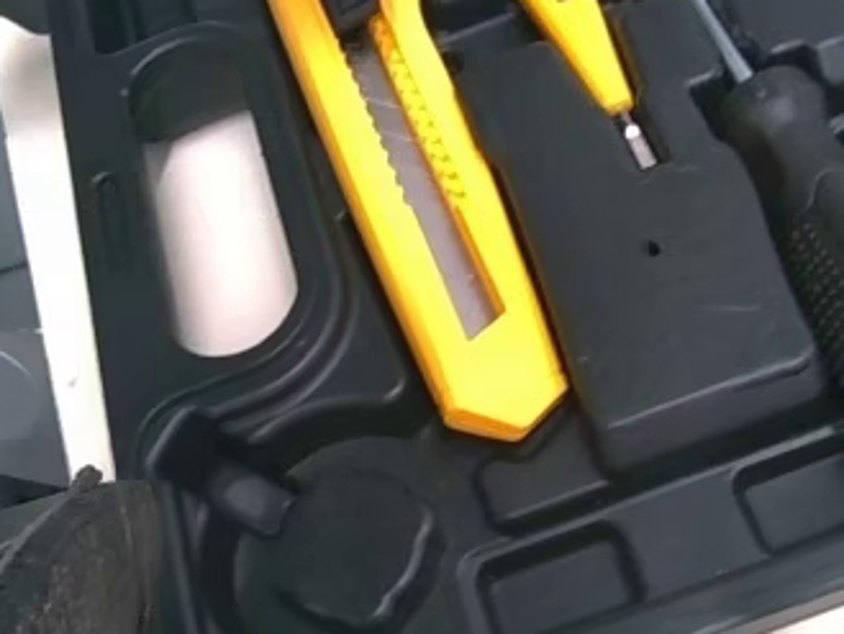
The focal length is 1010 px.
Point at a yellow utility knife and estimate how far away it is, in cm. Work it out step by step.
Position in the image: (383, 103)
Edges: (349, 204), (478, 153)
Size in pixels = sqrt((478 - 349)**2 + (204 - 153)**2) = 139 px
True size ~ 2.8 cm
Depth = focal length * true size / size in pixels = 1010 * 2.8 / 139 = 20.3 cm
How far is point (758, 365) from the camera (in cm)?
16.8
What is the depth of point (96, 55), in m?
0.224
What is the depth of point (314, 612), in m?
0.172
